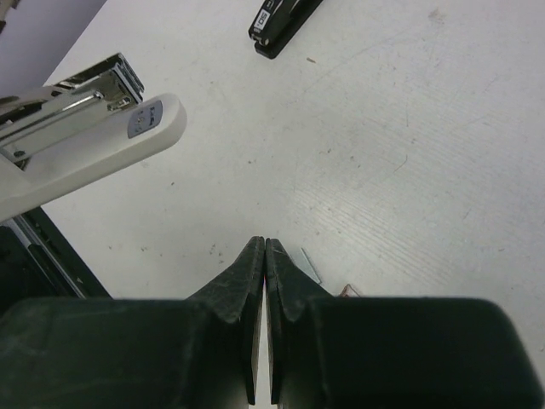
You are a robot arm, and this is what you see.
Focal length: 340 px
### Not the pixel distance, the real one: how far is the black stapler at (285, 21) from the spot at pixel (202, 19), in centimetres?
13.7 centimeters.

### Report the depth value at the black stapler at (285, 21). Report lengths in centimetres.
37.6 centimeters.

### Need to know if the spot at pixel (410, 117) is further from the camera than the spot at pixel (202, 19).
No.

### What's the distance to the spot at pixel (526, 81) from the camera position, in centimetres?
28.5 centimeters.

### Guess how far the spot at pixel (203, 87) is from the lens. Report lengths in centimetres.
41.2 centimeters.

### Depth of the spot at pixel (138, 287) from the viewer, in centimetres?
36.5 centimeters.

